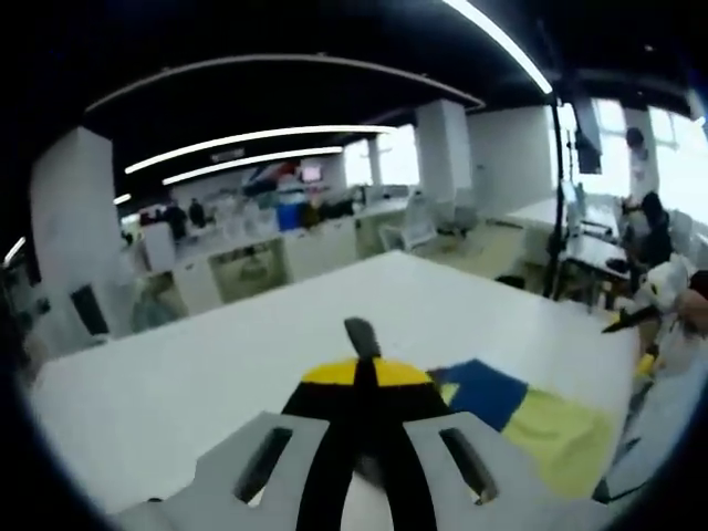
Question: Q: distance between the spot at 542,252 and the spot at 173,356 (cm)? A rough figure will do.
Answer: 331 cm

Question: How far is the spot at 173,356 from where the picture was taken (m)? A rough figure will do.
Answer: 0.52 m

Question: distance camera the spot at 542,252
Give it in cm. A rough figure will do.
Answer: 225 cm

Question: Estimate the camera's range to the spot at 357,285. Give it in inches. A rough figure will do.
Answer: 36 in

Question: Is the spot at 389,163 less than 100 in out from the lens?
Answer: No

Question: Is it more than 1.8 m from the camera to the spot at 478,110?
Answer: Yes

